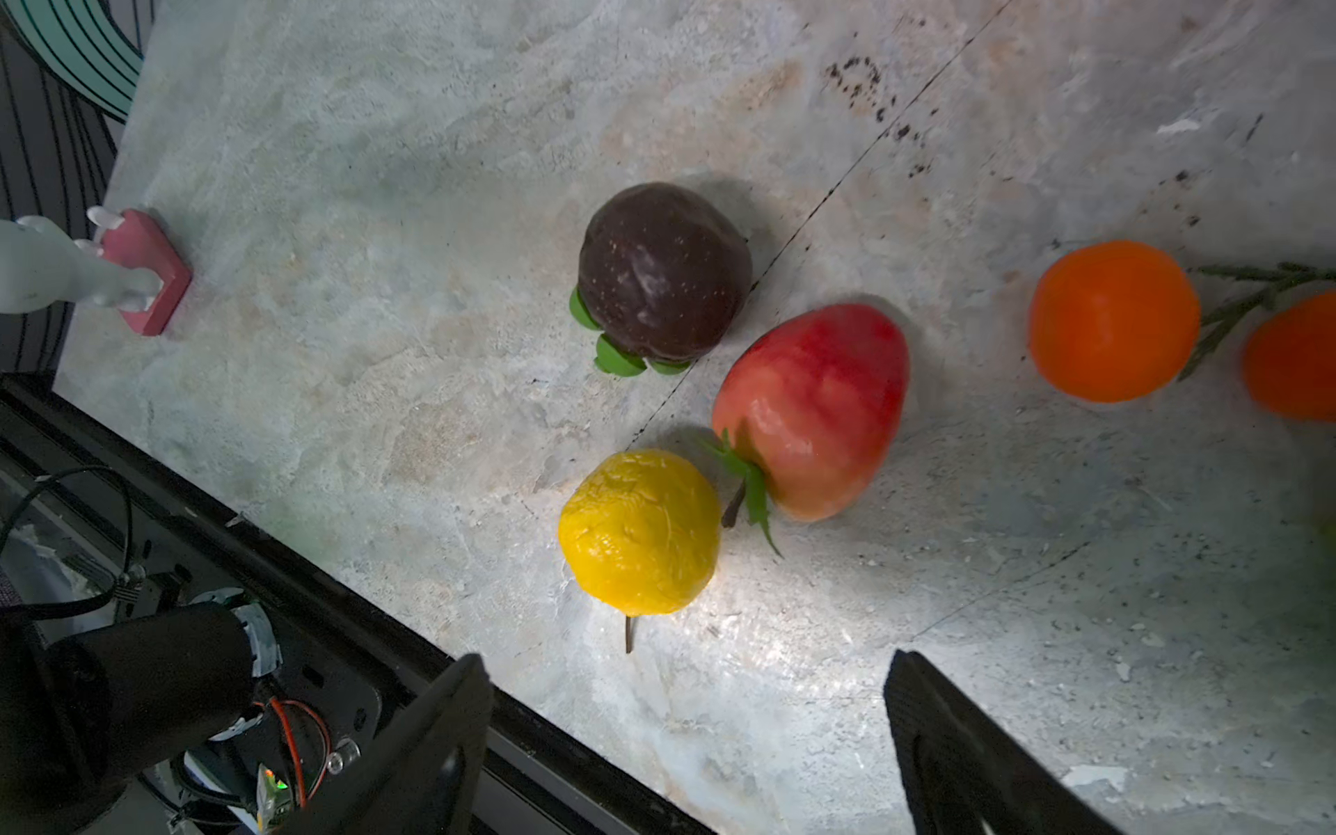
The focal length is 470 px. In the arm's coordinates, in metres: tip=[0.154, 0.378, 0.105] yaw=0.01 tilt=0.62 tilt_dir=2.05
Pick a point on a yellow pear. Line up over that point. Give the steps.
Yellow pear: at (641, 531)
Spot straight below the gripper: (756, 566)
Gap right in the image ≈ -0.028 m
Gap up in the image ≈ 0.019 m
Image right, in the arm's axes = (cos(yaw), sin(yaw)) = (cos(0.01), sin(0.01)) = (1.000, 0.010)
Image up, in the arm's axes = (-sin(yaw), cos(yaw)) = (-0.010, 1.000)
Move = gap right * image right + gap up * image up = -0.028 * (1.000, 0.010) + 0.019 * (-0.010, 1.000) = (-0.028, 0.019) m
Goal = tip + move = (0.154, 0.378) + (-0.028, 0.019) = (0.126, 0.397) m
Distance to move = sqrt((-0.028)^2 + 0.019^2) = 0.034 m
Lined up before the move (within 0.02 m)? 0.034 >= 0.02, so no
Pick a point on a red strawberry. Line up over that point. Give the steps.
Red strawberry: at (813, 409)
Spot straight below the gripper: (756, 566)
Gap right in the image ≈ 0.025 m
Gap up in the image ≈ 0.054 m
Image right, in the arm's axes = (cos(yaw), sin(yaw)) = (cos(0.01), sin(0.01)) = (1.000, 0.010)
Image up, in the arm's axes = (-sin(yaw), cos(yaw)) = (-0.010, 1.000)
Move = gap right * image right + gap up * image up = 0.025 * (1.000, 0.010) + 0.054 * (-0.010, 1.000) = (0.024, 0.054) m
Goal = tip + move = (0.154, 0.378) + (0.024, 0.054) = (0.178, 0.432) m
Distance to move = sqrt(0.024^2 + 0.054^2) = 0.059 m
Lined up before the move (within 0.02 m)? 0.059 >= 0.02, so no
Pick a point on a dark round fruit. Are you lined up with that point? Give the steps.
Dark round fruit: at (662, 272)
Spot straight below the gripper: (756, 566)
Gap right in the image ≈ -0.019 m
Gap up in the image ≈ 0.093 m
Image right, in the arm's axes = (cos(yaw), sin(yaw)) = (cos(0.01), sin(0.01)) = (1.000, 0.010)
Image up, in the arm's axes = (-sin(yaw), cos(yaw)) = (-0.010, 1.000)
Move = gap right * image right + gap up * image up = -0.019 * (1.000, 0.010) + 0.093 * (-0.010, 1.000) = (-0.020, 0.093) m
Goal = tip + move = (0.154, 0.378) + (-0.020, 0.093) = (0.134, 0.471) m
Distance to move = sqrt((-0.020)^2 + 0.093^2) = 0.095 m
Lined up (within 0.02 m)? 0.095 >= 0.02, so no
